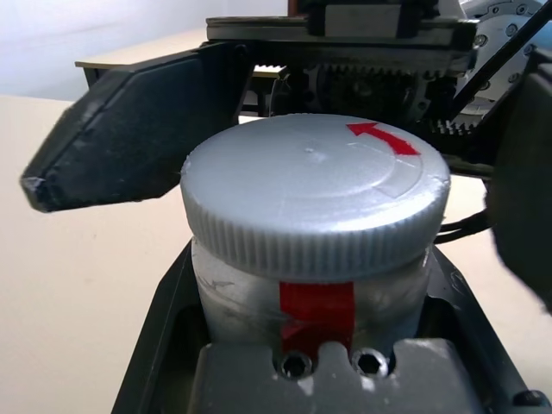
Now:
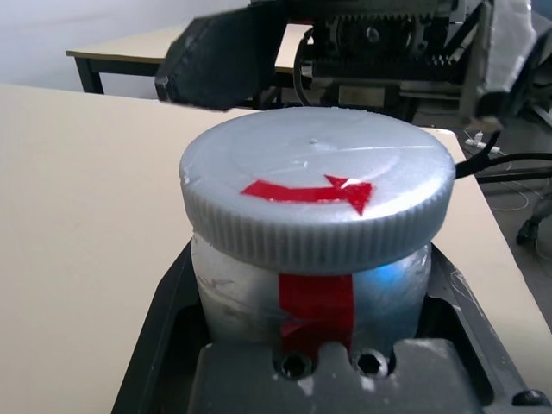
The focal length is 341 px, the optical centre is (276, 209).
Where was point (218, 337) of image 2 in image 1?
on the gripper
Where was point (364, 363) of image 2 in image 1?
on the gripper
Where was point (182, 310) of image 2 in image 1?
on the gripper
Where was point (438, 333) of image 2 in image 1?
on the gripper
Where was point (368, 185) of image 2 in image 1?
moved
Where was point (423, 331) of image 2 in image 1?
on the gripper
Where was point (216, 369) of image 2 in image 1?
on the gripper
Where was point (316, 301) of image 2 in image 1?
on the gripper
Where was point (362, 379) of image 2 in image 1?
on the gripper
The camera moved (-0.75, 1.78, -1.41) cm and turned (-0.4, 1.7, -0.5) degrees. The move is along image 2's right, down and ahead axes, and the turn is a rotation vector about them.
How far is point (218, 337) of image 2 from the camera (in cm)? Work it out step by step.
In image 1: it moves with the camera, so can't triangulate
Depth ≈ 8.1 cm
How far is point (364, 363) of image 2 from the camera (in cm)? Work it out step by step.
In image 1: it moves with the camera, so can't triangulate
Depth ≈ 6.3 cm
